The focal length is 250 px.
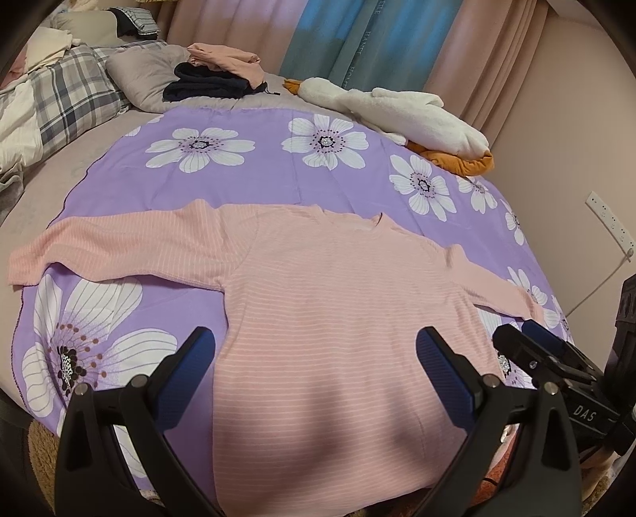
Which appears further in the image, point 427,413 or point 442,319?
point 442,319

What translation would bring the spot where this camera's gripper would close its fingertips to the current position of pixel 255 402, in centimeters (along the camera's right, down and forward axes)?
(-5.1, 8.1, 3.9)

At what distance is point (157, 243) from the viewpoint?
224 millimetres

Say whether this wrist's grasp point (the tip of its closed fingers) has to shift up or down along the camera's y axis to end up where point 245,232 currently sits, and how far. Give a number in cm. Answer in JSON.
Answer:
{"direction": "up", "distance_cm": 7.0}

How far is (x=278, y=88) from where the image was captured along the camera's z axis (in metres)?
0.824

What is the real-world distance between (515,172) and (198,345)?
1.848m

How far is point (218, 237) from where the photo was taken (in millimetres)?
279

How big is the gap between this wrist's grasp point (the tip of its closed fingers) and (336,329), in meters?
0.123

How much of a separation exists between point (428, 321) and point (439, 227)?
0.301 metres

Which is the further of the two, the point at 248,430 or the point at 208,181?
the point at 208,181

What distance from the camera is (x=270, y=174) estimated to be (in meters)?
0.439

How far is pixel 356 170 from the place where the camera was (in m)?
0.552

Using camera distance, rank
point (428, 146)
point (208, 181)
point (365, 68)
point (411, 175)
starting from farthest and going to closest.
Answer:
1. point (365, 68)
2. point (428, 146)
3. point (411, 175)
4. point (208, 181)

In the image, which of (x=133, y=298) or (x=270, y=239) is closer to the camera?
(x=133, y=298)

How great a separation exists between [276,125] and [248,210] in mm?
383

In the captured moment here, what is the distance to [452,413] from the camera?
6.7cm

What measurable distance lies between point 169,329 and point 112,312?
0.067 meters

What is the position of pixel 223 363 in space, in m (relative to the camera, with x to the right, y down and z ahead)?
(-0.082, 0.088, 0.183)

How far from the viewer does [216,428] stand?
0.143 m

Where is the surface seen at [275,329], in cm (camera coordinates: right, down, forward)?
(-4.2, 6.6, 22.5)

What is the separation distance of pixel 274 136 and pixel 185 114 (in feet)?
0.903

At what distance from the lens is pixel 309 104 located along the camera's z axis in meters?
0.780

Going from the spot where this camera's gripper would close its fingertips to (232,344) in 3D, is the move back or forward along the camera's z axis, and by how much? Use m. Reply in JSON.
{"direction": "forward", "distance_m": 0.067}

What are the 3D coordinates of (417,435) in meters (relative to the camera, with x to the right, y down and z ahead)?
(0.098, 0.174, 0.182)

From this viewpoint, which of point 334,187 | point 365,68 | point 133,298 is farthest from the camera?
point 365,68

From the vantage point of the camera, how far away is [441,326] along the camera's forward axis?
0.297 m

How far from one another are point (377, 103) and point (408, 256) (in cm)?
60.2
